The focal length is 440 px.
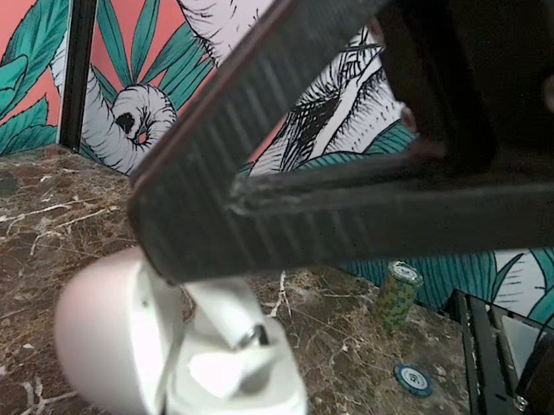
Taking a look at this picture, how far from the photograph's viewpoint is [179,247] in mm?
66

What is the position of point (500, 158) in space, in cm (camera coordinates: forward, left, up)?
(8.0, -3.8, 0.8)

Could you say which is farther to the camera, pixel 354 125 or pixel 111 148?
pixel 111 148

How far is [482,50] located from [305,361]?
0.432 m

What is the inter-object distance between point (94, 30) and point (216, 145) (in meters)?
0.838

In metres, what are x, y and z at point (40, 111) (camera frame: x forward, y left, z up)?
(0.755, 0.433, 0.163)

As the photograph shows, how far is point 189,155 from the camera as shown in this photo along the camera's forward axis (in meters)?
0.063

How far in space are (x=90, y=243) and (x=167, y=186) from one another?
51.9 centimetres

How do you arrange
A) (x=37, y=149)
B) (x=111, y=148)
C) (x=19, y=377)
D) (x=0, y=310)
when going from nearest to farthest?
(x=19, y=377) < (x=0, y=310) < (x=37, y=149) < (x=111, y=148)

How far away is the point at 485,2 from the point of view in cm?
6.7

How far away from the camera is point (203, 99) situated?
0.064 meters

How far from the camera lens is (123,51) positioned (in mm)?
767

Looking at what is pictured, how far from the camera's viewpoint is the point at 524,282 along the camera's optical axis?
677 mm

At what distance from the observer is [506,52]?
2.71 inches

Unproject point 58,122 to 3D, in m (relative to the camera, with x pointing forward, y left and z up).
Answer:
(0.806, 0.426, 0.154)

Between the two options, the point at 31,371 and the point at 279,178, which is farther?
the point at 31,371

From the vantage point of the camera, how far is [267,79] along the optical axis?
61 millimetres

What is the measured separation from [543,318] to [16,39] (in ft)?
2.918

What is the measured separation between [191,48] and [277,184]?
0.708 meters

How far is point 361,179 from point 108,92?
0.817 m

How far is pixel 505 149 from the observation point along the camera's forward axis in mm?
79

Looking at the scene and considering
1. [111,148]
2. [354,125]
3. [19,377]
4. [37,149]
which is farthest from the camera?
[111,148]

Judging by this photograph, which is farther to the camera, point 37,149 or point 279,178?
point 37,149
